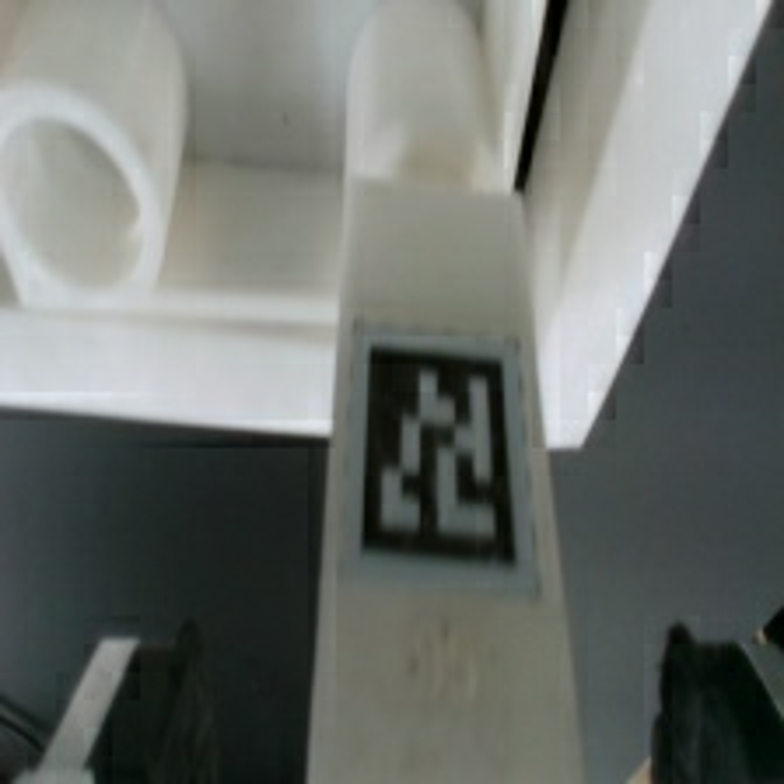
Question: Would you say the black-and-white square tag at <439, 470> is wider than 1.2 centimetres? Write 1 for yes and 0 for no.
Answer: 1

